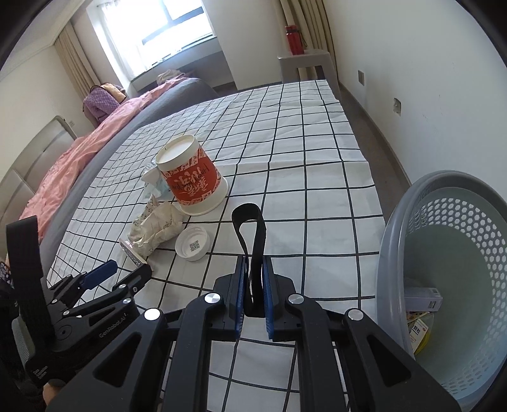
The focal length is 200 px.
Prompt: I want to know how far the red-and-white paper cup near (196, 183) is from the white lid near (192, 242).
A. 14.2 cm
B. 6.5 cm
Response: B.

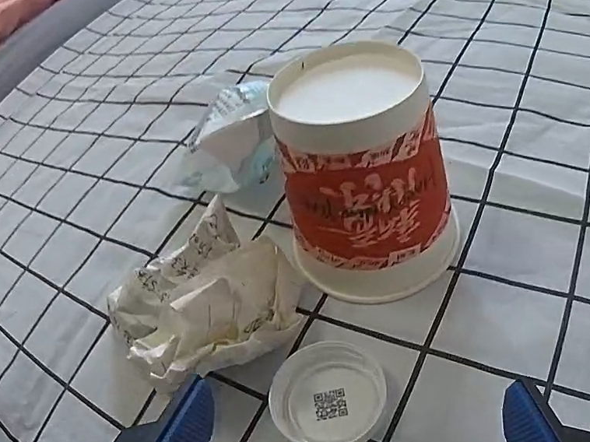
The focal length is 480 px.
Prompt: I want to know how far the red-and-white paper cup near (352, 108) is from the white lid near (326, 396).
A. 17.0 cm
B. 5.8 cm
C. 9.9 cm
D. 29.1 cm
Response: C.

